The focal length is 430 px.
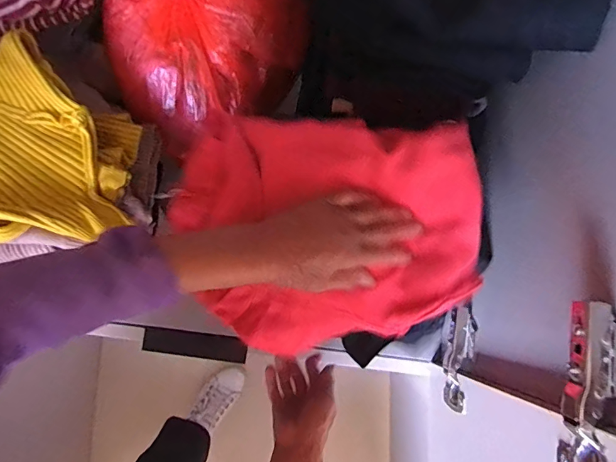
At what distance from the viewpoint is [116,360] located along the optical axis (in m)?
1.126

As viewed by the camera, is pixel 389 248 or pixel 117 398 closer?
pixel 389 248

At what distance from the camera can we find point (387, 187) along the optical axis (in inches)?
15.85

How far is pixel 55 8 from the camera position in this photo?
1.675 ft

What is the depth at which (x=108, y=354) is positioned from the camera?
3.668ft

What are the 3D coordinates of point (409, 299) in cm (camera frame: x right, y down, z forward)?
(9.5, 6.4, 40.3)

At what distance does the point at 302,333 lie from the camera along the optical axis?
0.429m

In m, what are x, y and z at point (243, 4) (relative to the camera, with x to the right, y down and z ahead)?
(-0.076, -0.269, 0.513)

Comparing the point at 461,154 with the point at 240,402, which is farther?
the point at 240,402

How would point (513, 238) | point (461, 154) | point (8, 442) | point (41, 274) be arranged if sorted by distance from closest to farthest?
point (41, 274) → point (461, 154) → point (513, 238) → point (8, 442)

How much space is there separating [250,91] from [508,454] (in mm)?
549

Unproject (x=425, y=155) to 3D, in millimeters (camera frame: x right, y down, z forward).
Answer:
(107, -69, 393)

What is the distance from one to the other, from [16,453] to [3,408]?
0.355ft

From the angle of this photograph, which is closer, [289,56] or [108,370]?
[289,56]

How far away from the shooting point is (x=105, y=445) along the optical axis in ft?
3.592

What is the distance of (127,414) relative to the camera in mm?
1125

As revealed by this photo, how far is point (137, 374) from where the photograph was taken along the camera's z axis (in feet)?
3.745

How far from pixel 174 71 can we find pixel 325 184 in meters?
0.259

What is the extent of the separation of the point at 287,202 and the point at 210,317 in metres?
0.340

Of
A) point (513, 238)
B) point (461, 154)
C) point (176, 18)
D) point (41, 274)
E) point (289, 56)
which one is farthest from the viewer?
point (289, 56)

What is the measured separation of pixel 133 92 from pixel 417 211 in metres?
0.385

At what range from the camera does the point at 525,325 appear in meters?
0.436

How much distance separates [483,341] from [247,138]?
0.339 m
